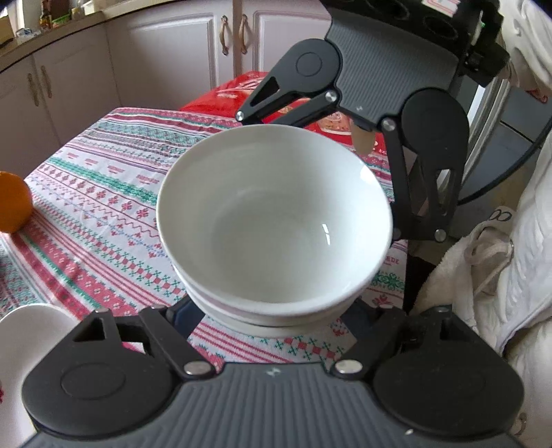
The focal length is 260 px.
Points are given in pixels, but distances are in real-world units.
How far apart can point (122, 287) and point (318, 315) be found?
187 millimetres

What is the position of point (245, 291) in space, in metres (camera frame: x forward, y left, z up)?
(0.132, 0.015, -0.031)

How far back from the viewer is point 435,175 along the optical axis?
0.12m

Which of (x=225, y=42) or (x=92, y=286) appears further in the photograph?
(x=225, y=42)

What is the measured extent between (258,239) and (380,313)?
7.9cm

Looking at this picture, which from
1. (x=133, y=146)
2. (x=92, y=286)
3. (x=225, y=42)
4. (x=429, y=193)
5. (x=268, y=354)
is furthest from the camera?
(x=225, y=42)

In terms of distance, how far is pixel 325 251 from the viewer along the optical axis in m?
0.14

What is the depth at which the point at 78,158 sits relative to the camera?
1.083ft

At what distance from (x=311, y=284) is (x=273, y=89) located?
0.13 metres

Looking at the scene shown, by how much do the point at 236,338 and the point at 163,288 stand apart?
0.255 feet

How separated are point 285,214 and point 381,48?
0.12m

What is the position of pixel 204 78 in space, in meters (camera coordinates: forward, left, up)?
(0.777, 0.246, 0.549)

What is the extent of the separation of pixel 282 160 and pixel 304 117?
0.108 ft

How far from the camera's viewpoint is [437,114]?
0.11 meters

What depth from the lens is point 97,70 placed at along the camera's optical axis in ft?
2.42

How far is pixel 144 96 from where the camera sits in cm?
90.6

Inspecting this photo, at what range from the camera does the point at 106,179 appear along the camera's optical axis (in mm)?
294

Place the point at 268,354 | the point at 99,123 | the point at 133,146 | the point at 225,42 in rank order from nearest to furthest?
1. the point at 268,354
2. the point at 133,146
3. the point at 99,123
4. the point at 225,42

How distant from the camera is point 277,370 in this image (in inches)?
2.28

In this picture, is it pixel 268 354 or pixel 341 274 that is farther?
pixel 268 354

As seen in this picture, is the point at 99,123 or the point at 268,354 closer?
the point at 268,354

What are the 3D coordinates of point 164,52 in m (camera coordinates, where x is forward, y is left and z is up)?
(0.722, 0.405, 0.668)

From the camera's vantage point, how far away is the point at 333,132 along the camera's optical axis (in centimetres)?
40.9
